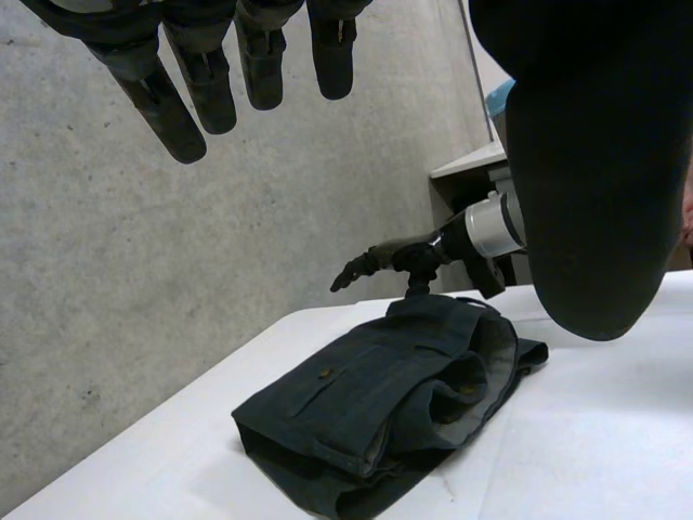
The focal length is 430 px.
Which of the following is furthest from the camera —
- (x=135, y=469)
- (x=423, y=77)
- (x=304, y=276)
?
(x=423, y=77)

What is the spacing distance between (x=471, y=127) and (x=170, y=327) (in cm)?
194.8

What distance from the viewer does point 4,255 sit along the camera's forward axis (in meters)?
0.544

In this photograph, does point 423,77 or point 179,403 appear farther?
point 423,77

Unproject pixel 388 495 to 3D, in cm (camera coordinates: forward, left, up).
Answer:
(36.5, -3.5, -20.1)

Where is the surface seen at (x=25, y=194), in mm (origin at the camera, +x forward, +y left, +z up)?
(571, 436, 94)

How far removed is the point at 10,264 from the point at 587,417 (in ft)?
2.261

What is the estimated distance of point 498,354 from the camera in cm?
45.6

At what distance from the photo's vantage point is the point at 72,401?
0.585 metres

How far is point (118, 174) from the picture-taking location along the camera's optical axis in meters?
0.674

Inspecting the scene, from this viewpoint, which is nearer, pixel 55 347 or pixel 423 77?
pixel 55 347

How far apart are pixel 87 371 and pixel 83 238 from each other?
192 mm

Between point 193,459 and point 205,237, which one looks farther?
point 205,237

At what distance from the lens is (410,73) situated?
163.7 cm

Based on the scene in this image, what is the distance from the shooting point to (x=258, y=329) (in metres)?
0.880

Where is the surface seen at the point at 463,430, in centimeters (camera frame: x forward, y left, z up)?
(39.3, -10.8, -15.5)

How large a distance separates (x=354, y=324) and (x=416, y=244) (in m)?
0.300

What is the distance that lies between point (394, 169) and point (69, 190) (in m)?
1.032

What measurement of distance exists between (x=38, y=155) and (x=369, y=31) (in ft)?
3.732

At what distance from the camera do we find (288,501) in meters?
0.397

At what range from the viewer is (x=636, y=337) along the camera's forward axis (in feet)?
1.568

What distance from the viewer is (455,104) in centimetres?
203.4

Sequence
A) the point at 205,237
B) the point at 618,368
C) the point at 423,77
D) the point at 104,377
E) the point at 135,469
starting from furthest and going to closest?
1. the point at 423,77
2. the point at 205,237
3. the point at 104,377
4. the point at 135,469
5. the point at 618,368
